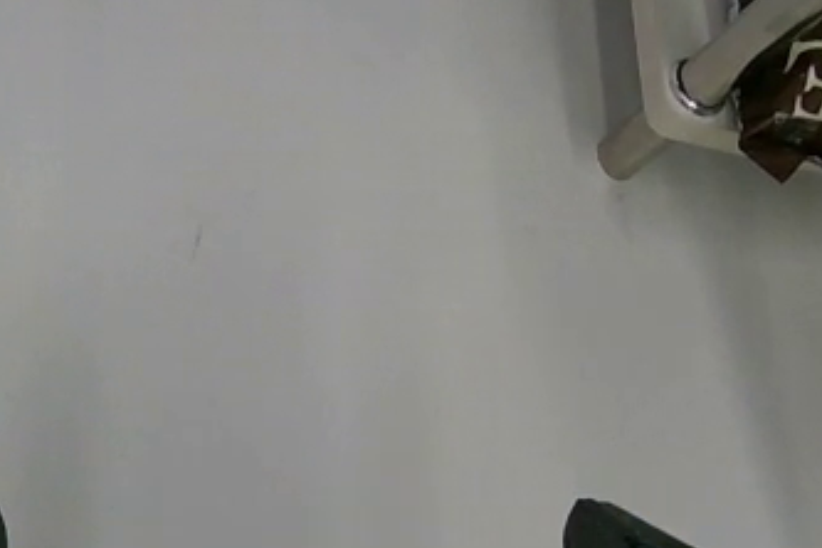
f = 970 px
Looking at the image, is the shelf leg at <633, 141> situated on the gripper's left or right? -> right
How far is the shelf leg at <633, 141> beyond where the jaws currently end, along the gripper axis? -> approx. 32.6 cm
